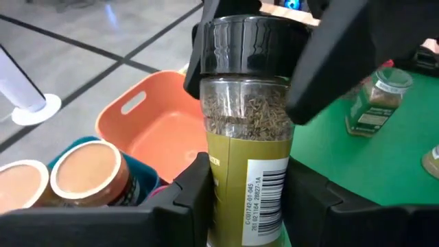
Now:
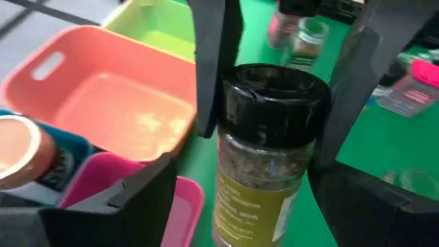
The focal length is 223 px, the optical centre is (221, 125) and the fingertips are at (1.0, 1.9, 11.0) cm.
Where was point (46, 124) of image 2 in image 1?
[124, 153]
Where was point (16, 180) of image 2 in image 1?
[93, 202]
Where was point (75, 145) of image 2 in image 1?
[144, 175]
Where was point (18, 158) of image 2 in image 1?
[102, 180]
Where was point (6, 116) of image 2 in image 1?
[98, 141]
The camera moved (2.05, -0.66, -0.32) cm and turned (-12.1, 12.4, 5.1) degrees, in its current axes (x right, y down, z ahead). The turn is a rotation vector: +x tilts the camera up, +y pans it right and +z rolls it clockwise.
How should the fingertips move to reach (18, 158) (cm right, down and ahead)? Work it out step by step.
Match in image 1: (102, 180)
Lens distortion: small
Corrected for the turn = (102, 180) rotated by (12.1, -12.4, -5.1) degrees = (41, 150)
Shift in x = 41 - 18 = 23 px
Pixels from centre = 41 - 221 = -180 px
Depth = (focal length * move right - pixels from centre * move ahead) / shift = (223 * 2.05 - (-180) * (-0.32)) / 23 = (457.15 - 57.6) / 23 = 399.55 / 23 = 17.4 cm
Right of the camera: about -16.1 cm
Down from the camera: about 2.6 cm
From the fingertips = (right, down, depth) - fingertips = (-16.1, 2.6, 17.4) - (1.0, 1.9, 11.0) = (-17.1, 0.7, 6.4) cm
Between the fingers? no
